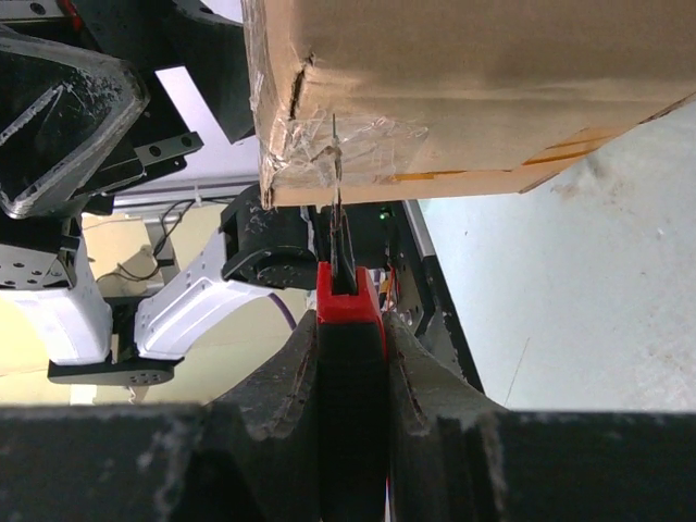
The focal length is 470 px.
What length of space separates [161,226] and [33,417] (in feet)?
2.72

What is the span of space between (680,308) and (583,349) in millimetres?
55

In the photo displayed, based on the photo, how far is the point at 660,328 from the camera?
0.15 metres

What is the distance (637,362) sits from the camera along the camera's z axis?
0.547ft

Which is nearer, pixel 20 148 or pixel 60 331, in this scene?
pixel 20 148

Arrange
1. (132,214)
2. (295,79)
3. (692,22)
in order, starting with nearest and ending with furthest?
(295,79), (692,22), (132,214)

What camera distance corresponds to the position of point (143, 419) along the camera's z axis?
35 millimetres

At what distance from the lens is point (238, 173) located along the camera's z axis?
77.6cm

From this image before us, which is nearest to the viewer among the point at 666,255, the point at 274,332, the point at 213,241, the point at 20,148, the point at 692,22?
the point at 692,22

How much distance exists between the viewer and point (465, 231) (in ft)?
0.98

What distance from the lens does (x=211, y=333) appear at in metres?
1.67

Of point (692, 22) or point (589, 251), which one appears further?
point (589, 251)

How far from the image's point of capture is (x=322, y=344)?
0.10m

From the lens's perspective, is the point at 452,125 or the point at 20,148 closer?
the point at 452,125

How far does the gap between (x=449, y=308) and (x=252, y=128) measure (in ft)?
0.62

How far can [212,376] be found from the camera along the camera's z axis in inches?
72.93

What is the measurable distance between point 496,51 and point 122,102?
0.378 ft

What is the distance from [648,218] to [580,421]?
150 mm

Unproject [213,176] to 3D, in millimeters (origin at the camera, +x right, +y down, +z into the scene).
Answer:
(-220, -138, 772)

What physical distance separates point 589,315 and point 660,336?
0.04 metres

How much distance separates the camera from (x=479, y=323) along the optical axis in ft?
0.96

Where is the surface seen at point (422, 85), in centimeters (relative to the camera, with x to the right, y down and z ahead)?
(1.7, -4.0, 10.7)

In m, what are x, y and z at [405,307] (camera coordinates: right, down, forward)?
(0.050, 0.040, 0.409)
